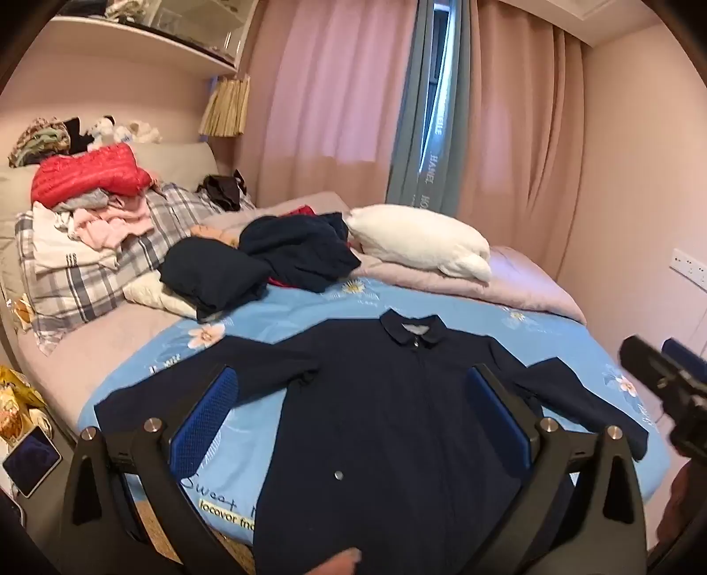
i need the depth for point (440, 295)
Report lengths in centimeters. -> 90.6 cm
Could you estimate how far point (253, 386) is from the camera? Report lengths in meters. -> 0.414 m
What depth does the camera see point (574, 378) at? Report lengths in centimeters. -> 46.6 cm
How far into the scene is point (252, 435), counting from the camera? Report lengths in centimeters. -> 35.0 cm
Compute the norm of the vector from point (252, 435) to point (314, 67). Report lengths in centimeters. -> 178.9 cm
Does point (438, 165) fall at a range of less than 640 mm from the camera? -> no
